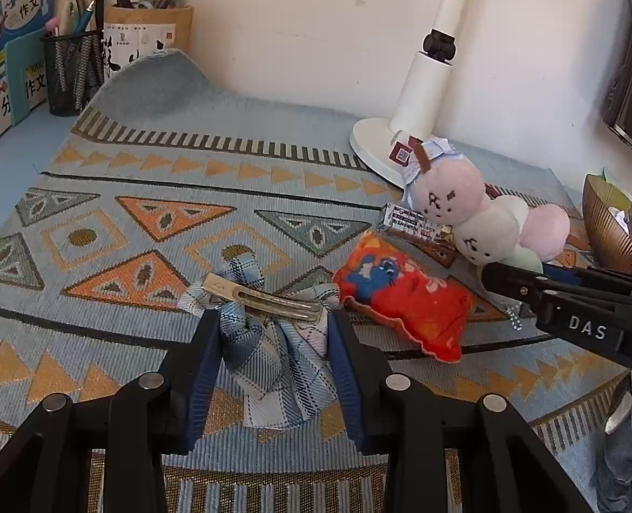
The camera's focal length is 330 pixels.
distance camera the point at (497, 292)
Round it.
19 cm.
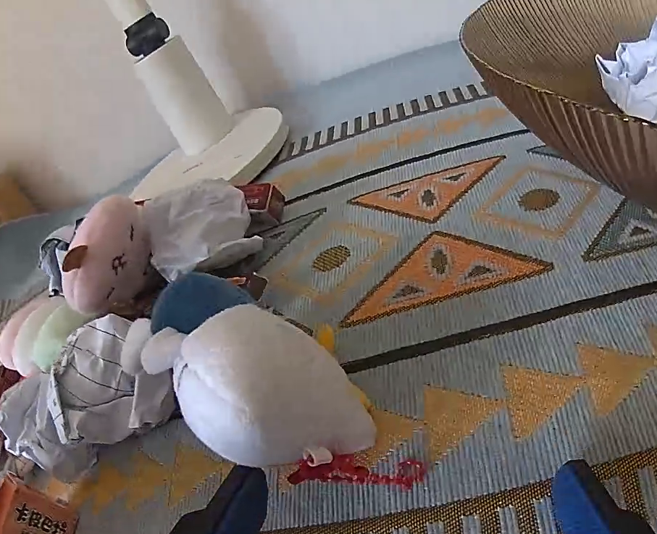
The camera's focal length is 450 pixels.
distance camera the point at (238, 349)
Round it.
11 cm.
